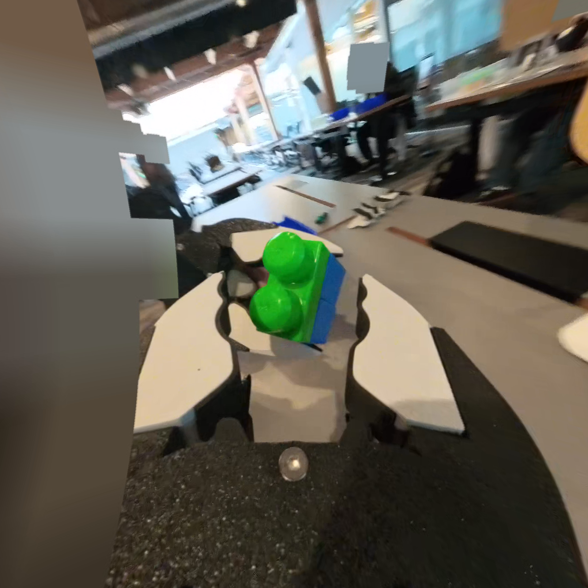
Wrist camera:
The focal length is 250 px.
(1) Pixel 163,42 and pixel 432,162: which is further from the camera?
Solution: That would be pixel 163,42.
(2) What's the z-distance of pixel 137,78 from the camera?
Solution: 3.85 meters, roughly.
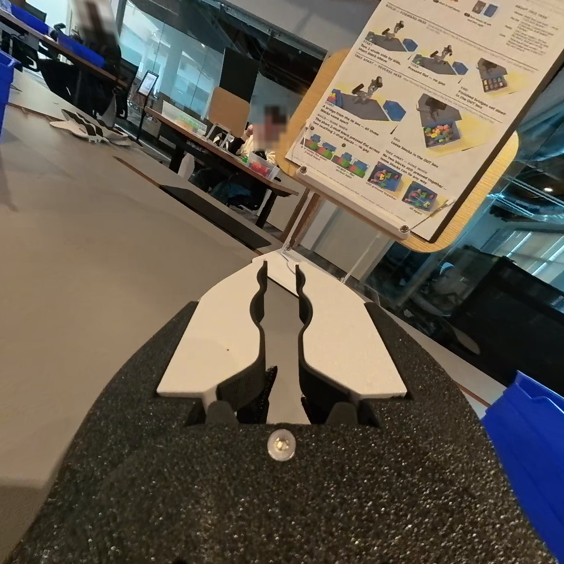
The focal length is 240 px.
(3) Pixel 284,308 and pixel 212,27: which is further from the camera?
Solution: That would be pixel 212,27.
(4) What's the z-distance of pixel 409,523 from the camera?
Solution: 0.04 meters, roughly.
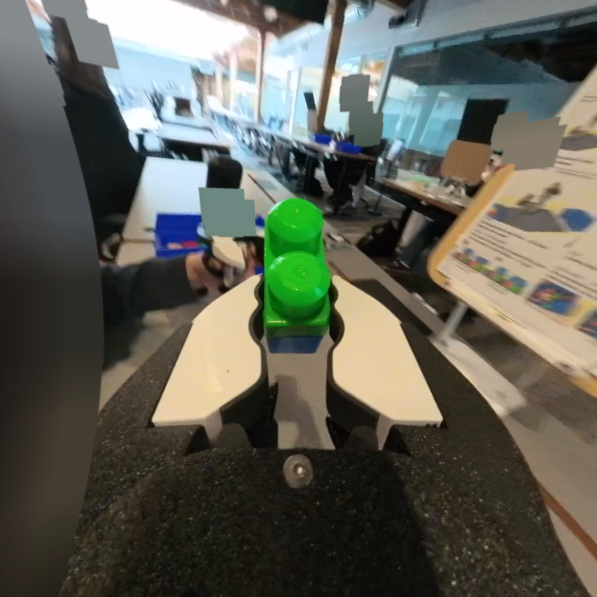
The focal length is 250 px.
(5) Pixel 149,204 and pixel 323,190: which is further from the camera?
Solution: That would be pixel 323,190.
(6) What's the z-distance of pixel 540,43 from the camera?
Solution: 2.94 meters, roughly.
